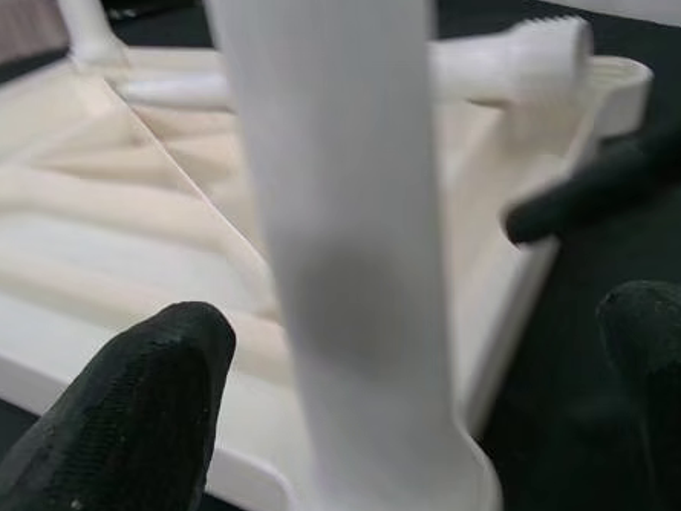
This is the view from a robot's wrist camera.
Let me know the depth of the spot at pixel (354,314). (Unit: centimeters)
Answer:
12.0
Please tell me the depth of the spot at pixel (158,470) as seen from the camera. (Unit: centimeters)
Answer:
7.3
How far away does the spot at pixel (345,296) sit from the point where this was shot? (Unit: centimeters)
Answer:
11.8
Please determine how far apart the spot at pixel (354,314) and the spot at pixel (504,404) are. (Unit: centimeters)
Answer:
13.2
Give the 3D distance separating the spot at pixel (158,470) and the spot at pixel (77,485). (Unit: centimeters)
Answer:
1.2
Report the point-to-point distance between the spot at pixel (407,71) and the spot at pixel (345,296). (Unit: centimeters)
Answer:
4.2
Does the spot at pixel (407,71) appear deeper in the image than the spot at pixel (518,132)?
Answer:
No
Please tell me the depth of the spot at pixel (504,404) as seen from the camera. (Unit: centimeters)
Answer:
22.9
